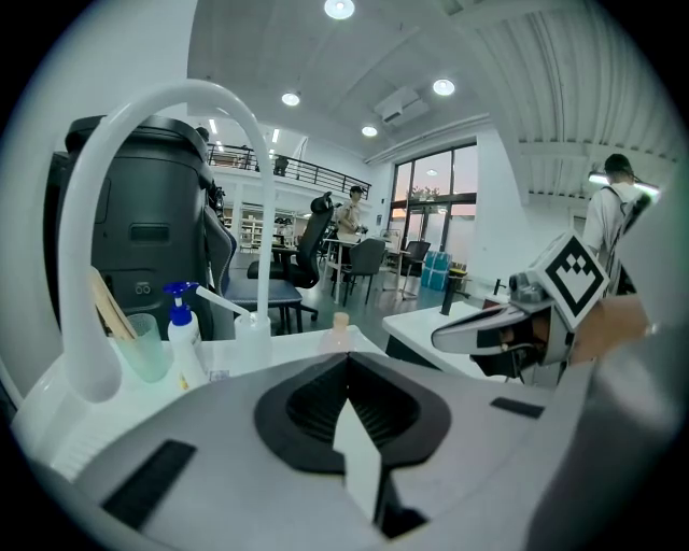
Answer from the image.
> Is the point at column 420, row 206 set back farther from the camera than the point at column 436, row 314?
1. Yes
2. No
1
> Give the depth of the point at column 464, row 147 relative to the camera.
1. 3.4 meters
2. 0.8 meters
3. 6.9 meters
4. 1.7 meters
1
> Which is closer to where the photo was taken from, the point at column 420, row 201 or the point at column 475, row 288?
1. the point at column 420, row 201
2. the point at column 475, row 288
2
